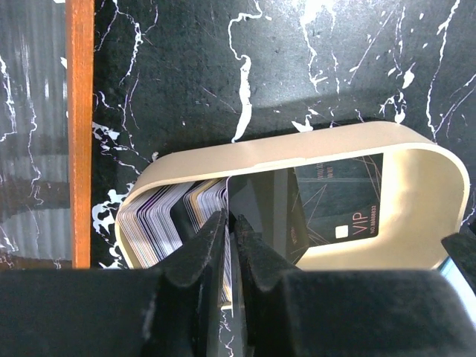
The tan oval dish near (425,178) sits 17.5 cm from the camera.
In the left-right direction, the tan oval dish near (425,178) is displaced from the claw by 11.8 cm to the right.
